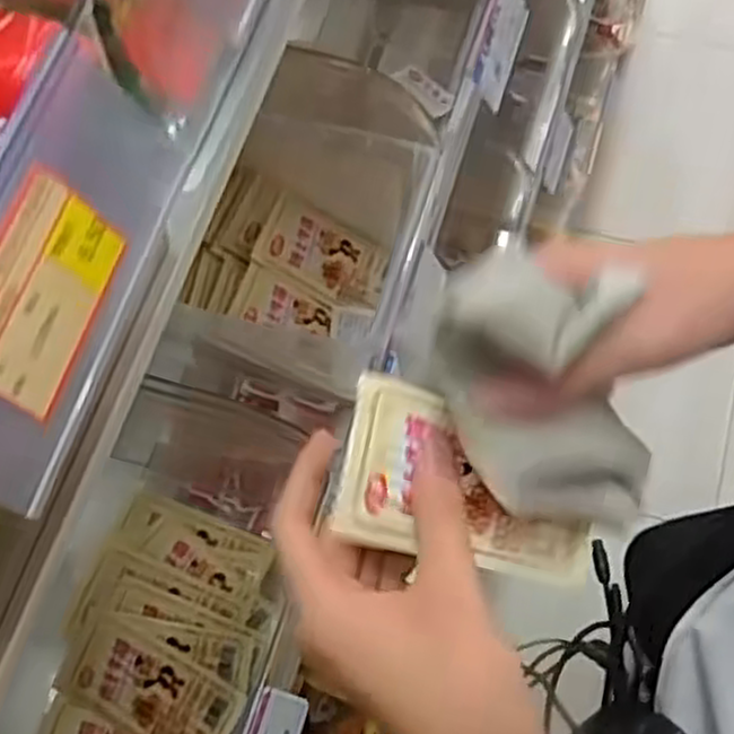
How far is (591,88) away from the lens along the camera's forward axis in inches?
57.92

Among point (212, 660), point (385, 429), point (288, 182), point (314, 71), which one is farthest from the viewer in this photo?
point (288, 182)

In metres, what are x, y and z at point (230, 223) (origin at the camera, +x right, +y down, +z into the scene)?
(-0.095, -0.099, 0.611)

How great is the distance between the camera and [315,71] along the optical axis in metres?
0.572

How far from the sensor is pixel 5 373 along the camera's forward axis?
0.185 metres

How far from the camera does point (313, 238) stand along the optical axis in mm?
631

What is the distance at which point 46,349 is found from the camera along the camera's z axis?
0.635 feet

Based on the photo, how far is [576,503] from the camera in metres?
0.347

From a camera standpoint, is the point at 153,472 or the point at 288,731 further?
the point at 153,472

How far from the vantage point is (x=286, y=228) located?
0.630 m

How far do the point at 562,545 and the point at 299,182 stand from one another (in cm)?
37.2

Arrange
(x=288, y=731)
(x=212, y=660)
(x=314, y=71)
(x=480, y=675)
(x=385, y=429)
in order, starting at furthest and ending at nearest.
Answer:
(x=314, y=71) → (x=212, y=660) → (x=288, y=731) → (x=385, y=429) → (x=480, y=675)

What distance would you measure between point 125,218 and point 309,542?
0.139 meters

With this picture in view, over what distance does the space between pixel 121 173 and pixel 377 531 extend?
16.4 cm

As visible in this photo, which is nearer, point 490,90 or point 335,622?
point 335,622

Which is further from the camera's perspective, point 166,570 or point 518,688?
point 166,570

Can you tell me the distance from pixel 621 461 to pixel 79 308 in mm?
247

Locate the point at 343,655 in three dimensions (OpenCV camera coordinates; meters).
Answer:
(-0.008, 0.101, 0.290)

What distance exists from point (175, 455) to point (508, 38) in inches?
15.60

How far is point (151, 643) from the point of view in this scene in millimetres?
512

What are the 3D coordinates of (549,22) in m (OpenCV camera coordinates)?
(0.277, -0.517, 1.336)

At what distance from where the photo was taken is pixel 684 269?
1.131ft

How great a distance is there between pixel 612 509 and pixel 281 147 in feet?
1.220
